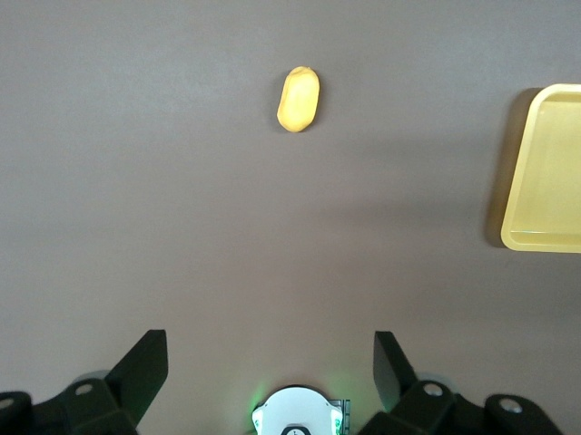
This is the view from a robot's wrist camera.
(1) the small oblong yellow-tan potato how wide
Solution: ~5 cm
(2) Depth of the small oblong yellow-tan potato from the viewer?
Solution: ~51 cm
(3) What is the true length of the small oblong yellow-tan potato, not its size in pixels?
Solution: ~9 cm
